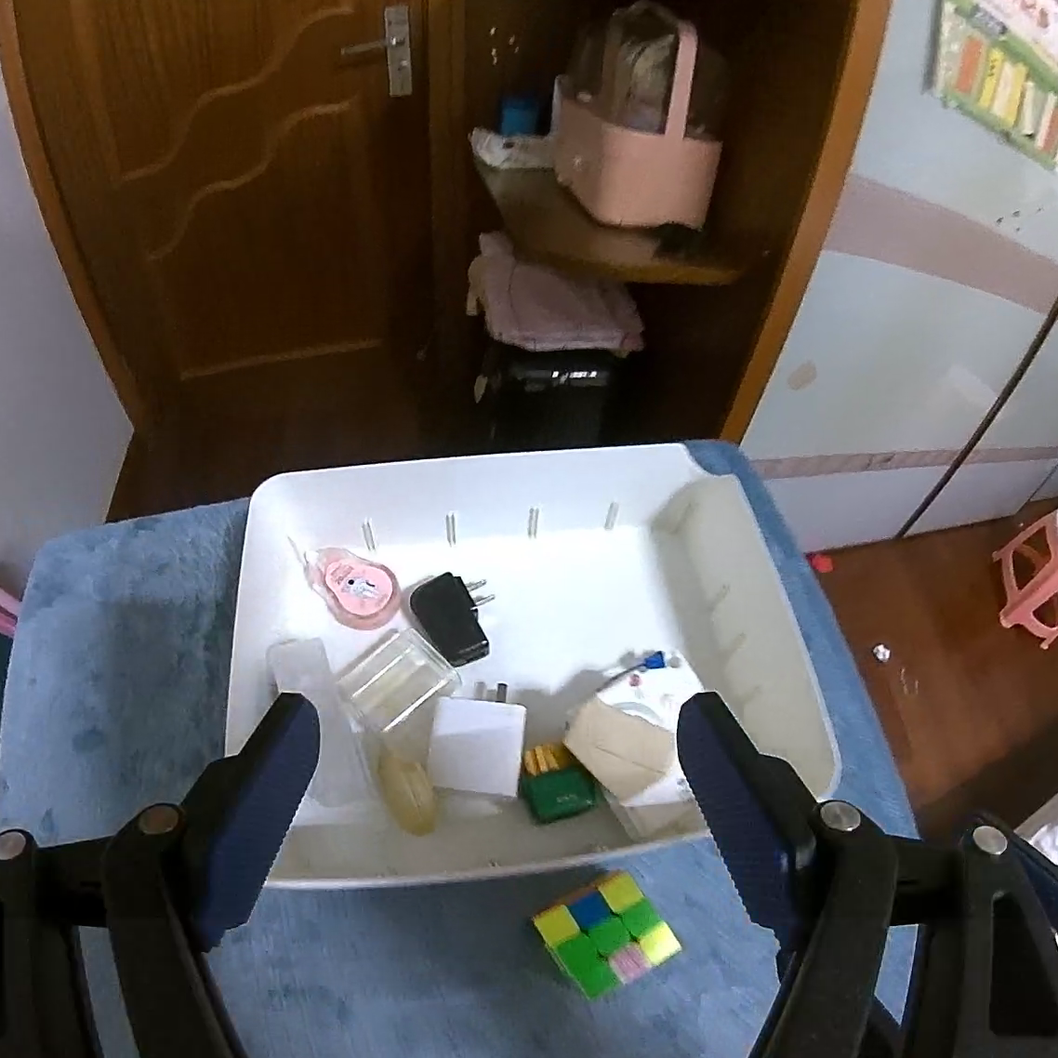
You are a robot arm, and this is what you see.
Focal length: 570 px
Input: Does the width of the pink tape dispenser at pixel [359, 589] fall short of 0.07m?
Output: yes
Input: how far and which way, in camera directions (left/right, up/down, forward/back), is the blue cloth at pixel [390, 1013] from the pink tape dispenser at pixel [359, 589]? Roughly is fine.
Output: right: 0.03m, down: 0.23m and back: 0.14m
